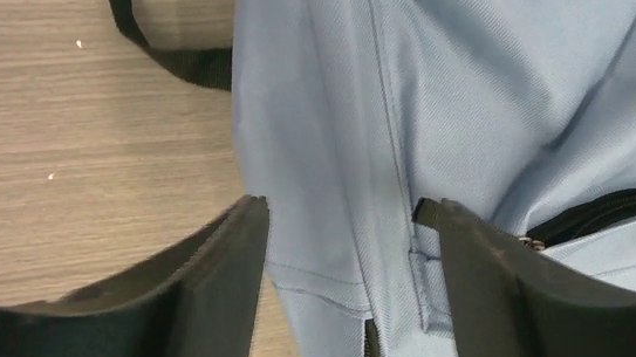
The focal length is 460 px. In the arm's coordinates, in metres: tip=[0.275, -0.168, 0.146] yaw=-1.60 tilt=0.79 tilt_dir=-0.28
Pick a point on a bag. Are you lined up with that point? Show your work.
Bag: at (504, 42)
Where the gripper would land if it went straight down: (334, 189)
Error right in the picture ≈ 0.063 m
Error up in the picture ≈ 0.056 m
Picture right, in the arm's axes = (cos(yaw), sin(yaw)) = (cos(-1.60), sin(-1.60)) = (-0.029, -1.000)
Picture up, in the arm's axes = (-sin(yaw), cos(yaw)) = (1.000, -0.029)
Move = error right × picture right + error up × picture up = 0.063 × (-0.029, -1.000) + 0.056 × (1.000, -0.029) = (0.054, -0.065) m
Goal = tip + move = (0.275, -0.168) + (0.054, -0.065) = (0.329, -0.233) m
Length of the move = √(0.054² + (-0.065)²) = 0.085 m
Lined up (within 0.02 m)? 0.085 ≥ 0.02, so no
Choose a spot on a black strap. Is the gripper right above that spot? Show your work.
Black strap: at (204, 67)
Where the gripper would land if it went straight down: (334, 189)
Error right in the picture ≈ -0.054 m
Error up in the picture ≈ 0.051 m
Picture right, in the arm's axes = (cos(yaw), sin(yaw)) = (cos(-1.60), sin(-1.60)) = (-0.029, -1.000)
Picture up, in the arm's axes = (-sin(yaw), cos(yaw)) = (1.000, -0.029)
Move = error right × picture right + error up × picture up = -0.054 × (-0.029, -1.000) + 0.051 × (1.000, -0.029) = (0.053, 0.053) m
Goal = tip + move = (0.275, -0.168) + (0.053, 0.053) = (0.328, -0.115) m
Length of the move = √(0.053² + 0.053²) = 0.075 m
Lined up (within 0.02 m)? 0.075 ≥ 0.02, so no
